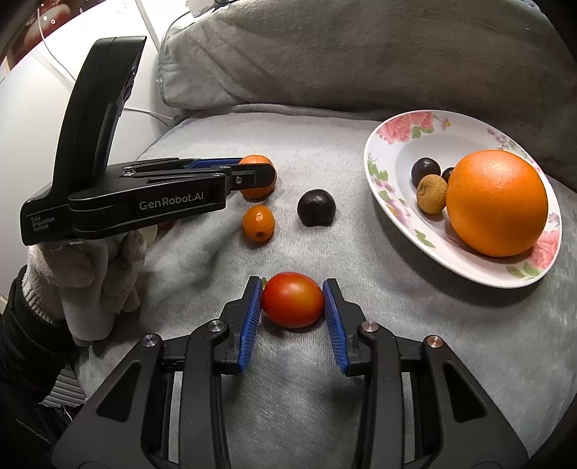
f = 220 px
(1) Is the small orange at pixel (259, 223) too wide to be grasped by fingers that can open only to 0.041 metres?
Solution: No.
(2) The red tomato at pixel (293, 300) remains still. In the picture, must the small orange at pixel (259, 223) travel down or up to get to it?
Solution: down
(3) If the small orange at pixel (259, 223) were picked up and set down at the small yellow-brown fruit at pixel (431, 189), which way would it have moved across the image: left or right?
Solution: right
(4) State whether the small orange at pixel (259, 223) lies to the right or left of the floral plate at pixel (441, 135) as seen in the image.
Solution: left
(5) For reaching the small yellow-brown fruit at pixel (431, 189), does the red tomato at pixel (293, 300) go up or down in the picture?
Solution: up
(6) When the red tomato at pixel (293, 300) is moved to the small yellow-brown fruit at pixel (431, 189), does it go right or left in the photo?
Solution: right
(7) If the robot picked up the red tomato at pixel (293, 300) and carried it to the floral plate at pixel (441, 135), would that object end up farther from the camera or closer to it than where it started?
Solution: farther
